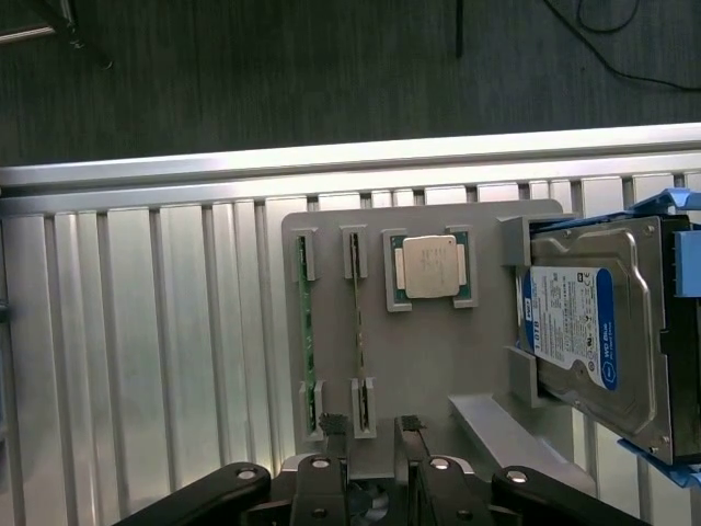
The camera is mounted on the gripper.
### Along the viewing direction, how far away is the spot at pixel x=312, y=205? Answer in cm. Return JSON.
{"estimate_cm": 32.6}

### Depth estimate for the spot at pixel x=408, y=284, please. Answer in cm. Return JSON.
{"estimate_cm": 30.3}

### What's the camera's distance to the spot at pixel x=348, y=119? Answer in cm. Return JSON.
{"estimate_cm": 116.1}

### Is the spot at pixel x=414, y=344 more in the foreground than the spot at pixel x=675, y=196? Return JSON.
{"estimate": false}

